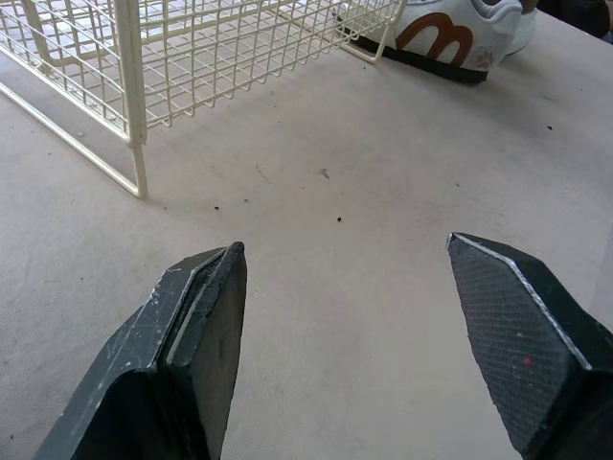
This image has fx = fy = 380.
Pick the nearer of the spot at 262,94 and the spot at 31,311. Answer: The spot at 31,311.
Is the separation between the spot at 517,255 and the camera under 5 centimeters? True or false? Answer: False.
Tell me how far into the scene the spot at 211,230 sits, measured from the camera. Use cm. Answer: 16.6 centimeters.
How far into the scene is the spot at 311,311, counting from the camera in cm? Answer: 15.1 centimeters.
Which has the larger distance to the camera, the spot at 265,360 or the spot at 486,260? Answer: The spot at 265,360.
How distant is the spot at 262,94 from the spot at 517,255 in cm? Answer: 20.9 centimeters.
